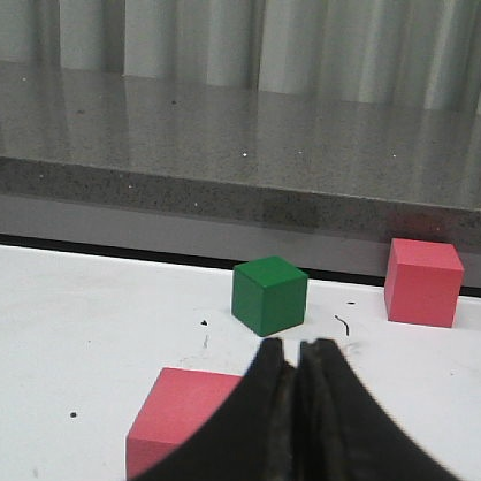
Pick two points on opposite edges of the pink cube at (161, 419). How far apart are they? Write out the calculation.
Actual size ~ 6.3 cm
Edges: (125, 461), (205, 370)
Size in pixels = sqrt((205 - 125)**2 + (461 - 370)**2) = 121 px
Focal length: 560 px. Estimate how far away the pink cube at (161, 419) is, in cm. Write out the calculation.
Distance = focal length * actual size / size in pixels = 560 * 6.3 / 121 = 29.2 cm
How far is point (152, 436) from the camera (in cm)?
27.3
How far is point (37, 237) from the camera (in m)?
0.606
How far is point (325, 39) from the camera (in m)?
1.105
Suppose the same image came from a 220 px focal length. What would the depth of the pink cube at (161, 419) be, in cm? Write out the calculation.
Distance = focal length * actual size / size in pixels = 220 * 6.3 / 121 = 11.5 cm
